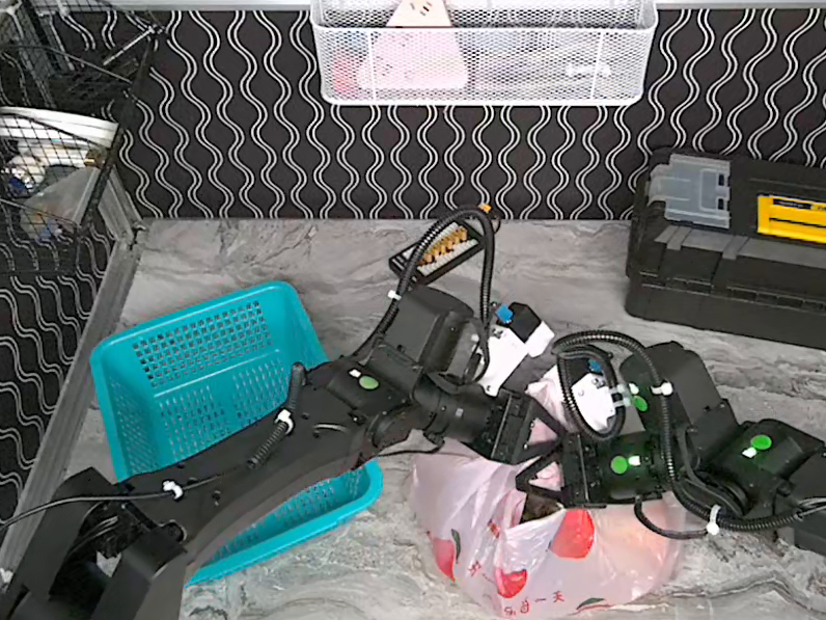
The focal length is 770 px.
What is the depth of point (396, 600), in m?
0.865
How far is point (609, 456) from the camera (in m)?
0.692
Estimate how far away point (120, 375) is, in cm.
96.5
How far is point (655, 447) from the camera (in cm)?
66.9
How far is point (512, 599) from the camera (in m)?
0.780
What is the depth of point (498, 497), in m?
0.797
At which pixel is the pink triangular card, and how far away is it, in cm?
(394, 59), 88.9 cm
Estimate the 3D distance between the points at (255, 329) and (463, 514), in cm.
40.4
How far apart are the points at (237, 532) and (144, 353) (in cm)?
53.9
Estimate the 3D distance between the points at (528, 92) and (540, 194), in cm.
32.5
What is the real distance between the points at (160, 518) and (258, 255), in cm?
76.9
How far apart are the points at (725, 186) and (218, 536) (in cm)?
80.4
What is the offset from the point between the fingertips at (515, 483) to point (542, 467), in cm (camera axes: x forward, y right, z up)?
-2.2, 2.4, 2.0
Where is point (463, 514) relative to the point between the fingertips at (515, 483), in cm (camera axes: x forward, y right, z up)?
3.2, -5.2, -4.0
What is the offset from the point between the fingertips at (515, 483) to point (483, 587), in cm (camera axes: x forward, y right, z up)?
2.6, -3.1, -11.3
